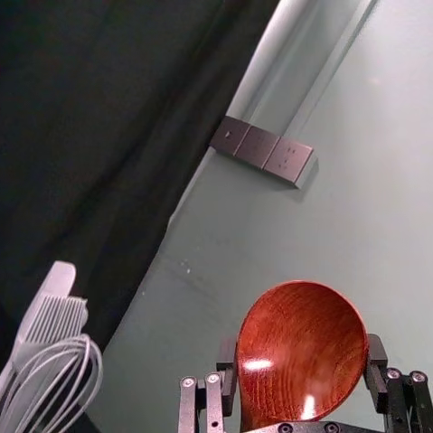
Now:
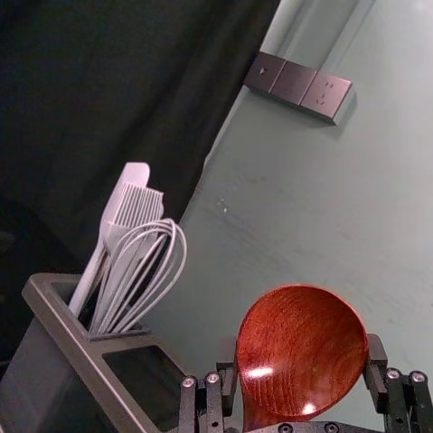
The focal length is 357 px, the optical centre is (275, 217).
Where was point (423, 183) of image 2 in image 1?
[382, 249]
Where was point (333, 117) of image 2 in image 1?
[295, 181]
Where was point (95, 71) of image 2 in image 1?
[57, 135]
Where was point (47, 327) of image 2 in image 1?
out of view
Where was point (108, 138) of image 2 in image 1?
[67, 199]
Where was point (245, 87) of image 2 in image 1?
[211, 148]
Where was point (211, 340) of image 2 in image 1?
[169, 411]
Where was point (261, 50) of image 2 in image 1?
[227, 114]
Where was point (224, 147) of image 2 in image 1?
[189, 207]
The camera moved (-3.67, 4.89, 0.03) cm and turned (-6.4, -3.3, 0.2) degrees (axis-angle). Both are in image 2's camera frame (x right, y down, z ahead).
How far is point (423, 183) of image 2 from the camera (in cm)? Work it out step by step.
Match in image 1: (382, 249)
Lens distortion: small
Without the rotation = (382, 249) rotated by (6.4, 3.3, -0.2) degrees = (404, 209)
Parallax in y = 209 - 183 = 26 px
Pixels from centre = 209 - 217 = -8 px
Depth = (focal length * move down - pixels from centre * move ahead) / parallax = (357 * 4.89 - (-8) * 0.03) / 26 = (1745.73 - (-0.24)) / 26 = 1745.97 / 26 = 67.2 cm
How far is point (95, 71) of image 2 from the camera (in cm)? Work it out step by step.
Match in image 1: (57, 135)
Lens distortion: small
Without the rotation = (57, 135) rotated by (6.4, 3.3, -0.2) degrees = (78, 96)
Parallax in y = 96 - 71 = 25 px
Pixels from centre = 96 - 217 = -121 px
Depth = (focal length * move down - pixels from centre * move ahead) / parallax = (357 * 4.89 - (-121) * 0.03) / 25 = (1745.73 - (-3.63)) / 25 = 1749.36 / 25 = 70.0 cm
